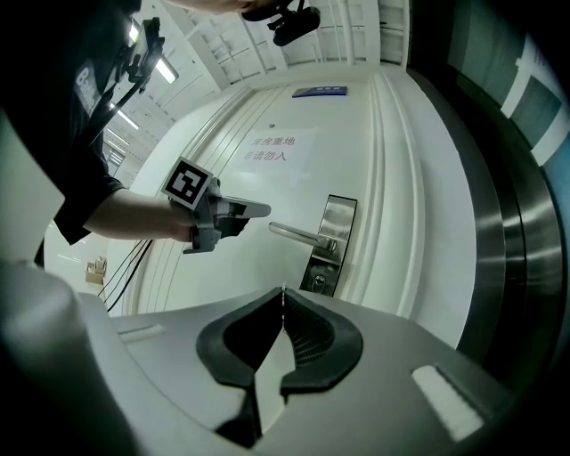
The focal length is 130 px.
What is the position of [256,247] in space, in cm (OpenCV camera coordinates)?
(-7.3, 5.9, 33.6)

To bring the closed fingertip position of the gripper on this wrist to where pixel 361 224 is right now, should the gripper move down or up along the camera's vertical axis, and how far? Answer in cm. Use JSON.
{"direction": "up", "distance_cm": 5.1}

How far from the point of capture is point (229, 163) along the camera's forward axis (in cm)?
50.5

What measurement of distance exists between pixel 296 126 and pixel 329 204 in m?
0.382

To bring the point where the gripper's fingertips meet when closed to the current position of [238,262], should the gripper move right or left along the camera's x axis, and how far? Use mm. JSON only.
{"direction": "left", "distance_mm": 115}

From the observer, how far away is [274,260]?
1.015 feet

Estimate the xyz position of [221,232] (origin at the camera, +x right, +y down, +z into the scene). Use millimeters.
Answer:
(-128, 17, 258)

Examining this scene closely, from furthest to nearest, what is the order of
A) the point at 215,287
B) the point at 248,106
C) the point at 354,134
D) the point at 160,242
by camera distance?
the point at 248,106 > the point at 160,242 > the point at 354,134 > the point at 215,287

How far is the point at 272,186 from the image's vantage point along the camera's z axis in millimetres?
389

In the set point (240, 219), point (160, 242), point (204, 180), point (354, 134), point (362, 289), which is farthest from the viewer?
point (160, 242)

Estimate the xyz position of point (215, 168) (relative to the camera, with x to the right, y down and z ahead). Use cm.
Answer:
(-29.8, -23.9, 52.4)

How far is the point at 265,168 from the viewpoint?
16.76 inches

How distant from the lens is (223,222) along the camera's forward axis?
25.4 cm

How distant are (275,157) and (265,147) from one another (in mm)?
84

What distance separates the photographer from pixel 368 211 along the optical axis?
0.259 metres

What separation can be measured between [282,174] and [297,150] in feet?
0.355

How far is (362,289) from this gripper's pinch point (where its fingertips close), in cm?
18.9

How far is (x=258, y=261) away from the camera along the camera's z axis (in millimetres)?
320

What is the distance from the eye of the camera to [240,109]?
0.731 m

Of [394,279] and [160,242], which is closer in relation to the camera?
[394,279]

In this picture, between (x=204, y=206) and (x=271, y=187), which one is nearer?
(x=204, y=206)

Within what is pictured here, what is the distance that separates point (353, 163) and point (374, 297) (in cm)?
33.3

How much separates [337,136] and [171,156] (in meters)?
1.057

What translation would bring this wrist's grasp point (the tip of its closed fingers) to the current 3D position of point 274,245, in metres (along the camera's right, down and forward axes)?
(-0.017, -0.001, 0.217)

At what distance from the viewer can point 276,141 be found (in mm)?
465

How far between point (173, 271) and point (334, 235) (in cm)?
56.2

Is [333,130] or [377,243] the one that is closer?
[377,243]
